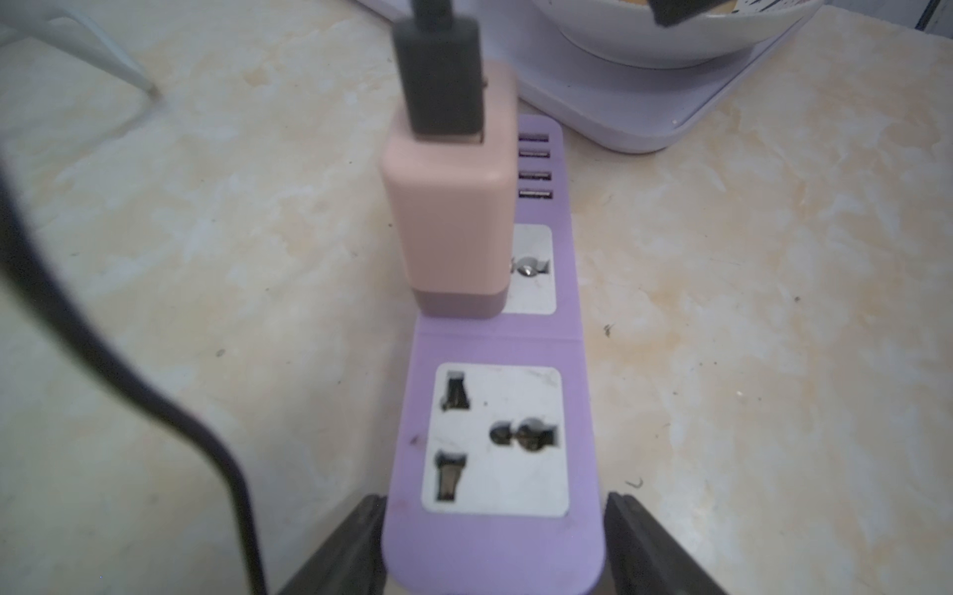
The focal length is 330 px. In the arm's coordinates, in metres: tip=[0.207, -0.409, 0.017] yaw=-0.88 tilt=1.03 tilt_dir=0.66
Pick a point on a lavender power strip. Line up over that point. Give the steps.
Lavender power strip: pixel (478, 552)
Spot straight below the gripper: (482, 493)
Gap right in the picture ≈ -0.002 m
Gap up in the picture ≈ -0.012 m
Picture right, in the arm's axes = (cos(yaw), sin(yaw)) = (cos(-0.88), sin(-0.88)) = (0.637, -0.771)
Picture up, in the arm's axes = (-sin(yaw), cos(yaw)) = (0.771, 0.637)
Move = gap right * picture right + gap up * picture up = -0.002 * (0.637, -0.771) + (-0.012) * (0.771, 0.637) = (-0.011, -0.006) m
Target = tip + move = (0.207, -0.409) + (-0.011, -0.006) = (0.196, -0.415) m
Distance to move = sqrt((-0.011)^2 + (-0.006)^2) = 0.013 m
Already lined up (within 0.02 m)? 0.013 < 0.02, so yes
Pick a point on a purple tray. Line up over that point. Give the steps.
Purple tray: pixel (633, 108)
Spot straight below the gripper: (482, 493)
Gap right in the picture ≈ 0.087 m
Gap up in the picture ≈ 0.182 m
Picture right, in the arm's axes = (cos(yaw), sin(yaw)) = (cos(-0.88), sin(-0.88)) = (0.637, -0.771)
Picture up, in the arm's axes = (-sin(yaw), cos(yaw)) = (0.771, 0.637)
Move = gap right * picture right + gap up * picture up = 0.087 * (0.637, -0.771) + 0.182 * (0.771, 0.637) = (0.196, 0.049) m
Target = tip + move = (0.207, -0.409) + (0.196, 0.049) = (0.403, -0.360) m
Distance to move = sqrt(0.196^2 + 0.049^2) = 0.202 m
Already lined up (within 0.02 m)? 0.202 >= 0.02, so no
